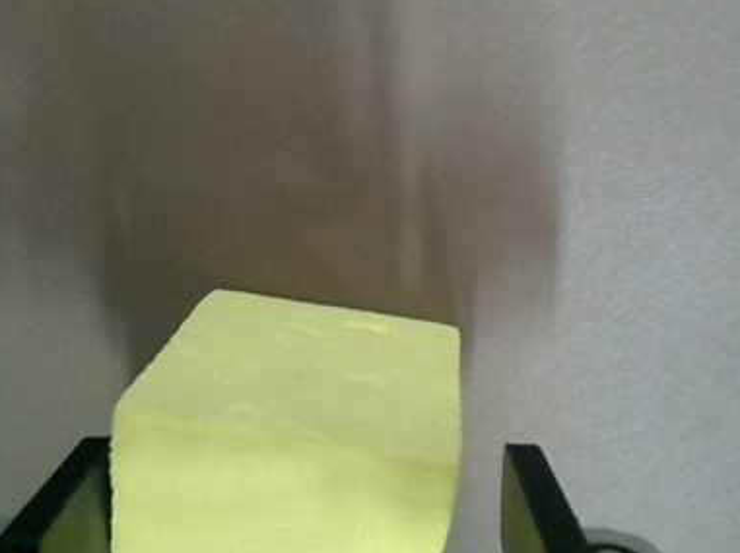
The distance from the fingertips to the yellow block at [288, 501] is 0.04m.
